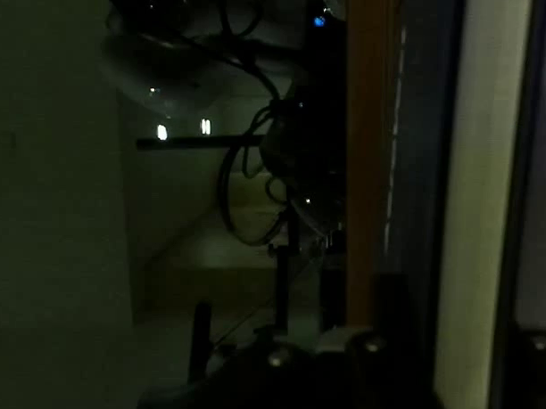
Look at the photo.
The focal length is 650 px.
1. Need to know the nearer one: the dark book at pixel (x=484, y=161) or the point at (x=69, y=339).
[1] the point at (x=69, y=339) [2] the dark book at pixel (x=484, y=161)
2
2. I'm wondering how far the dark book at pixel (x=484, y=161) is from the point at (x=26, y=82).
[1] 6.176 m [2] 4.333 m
2
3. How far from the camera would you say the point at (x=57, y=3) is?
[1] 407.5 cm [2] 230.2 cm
1
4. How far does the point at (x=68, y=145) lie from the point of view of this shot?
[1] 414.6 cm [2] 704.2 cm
1
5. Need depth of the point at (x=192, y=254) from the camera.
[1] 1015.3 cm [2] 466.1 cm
2
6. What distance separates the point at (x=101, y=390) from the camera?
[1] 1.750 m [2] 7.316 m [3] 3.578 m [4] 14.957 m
3
